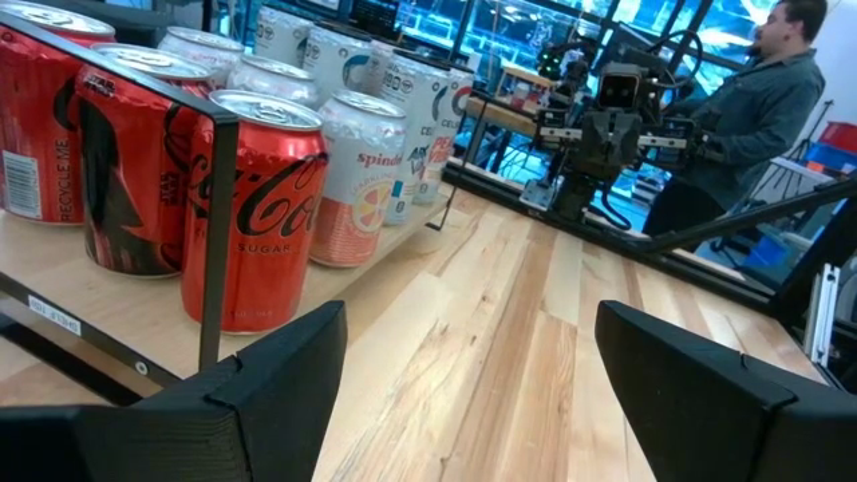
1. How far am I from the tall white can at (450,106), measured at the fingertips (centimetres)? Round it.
About 33 centimetres straight-line.
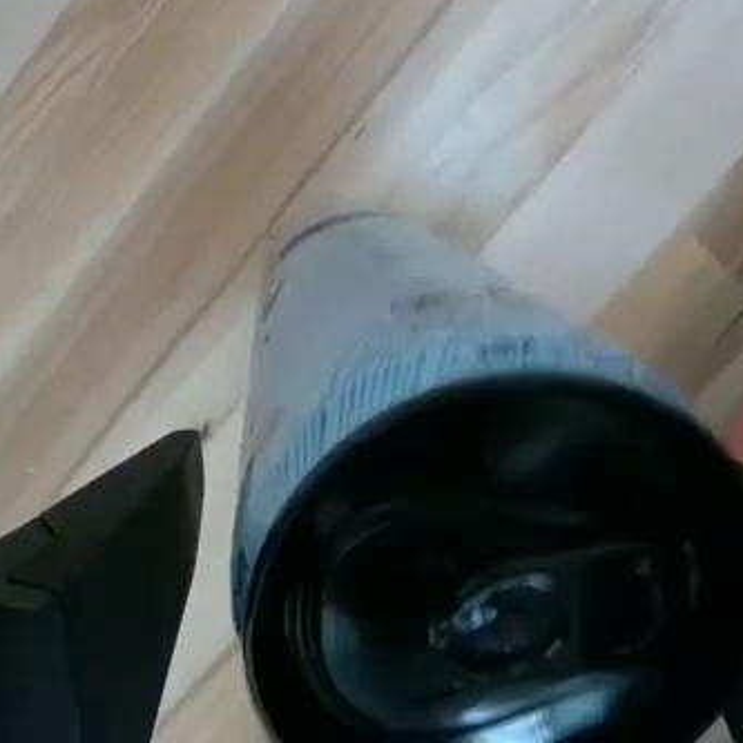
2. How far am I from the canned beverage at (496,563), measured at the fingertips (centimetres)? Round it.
About 3 centimetres straight-line.
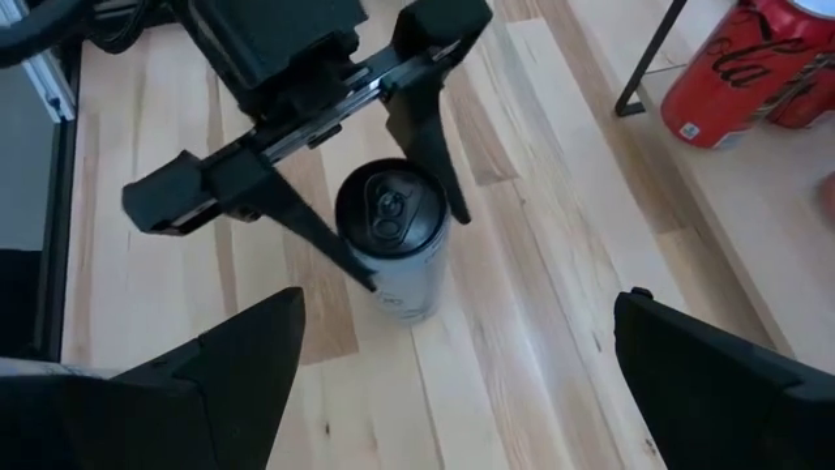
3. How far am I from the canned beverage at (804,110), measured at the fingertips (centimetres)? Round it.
About 36 centimetres straight-line.
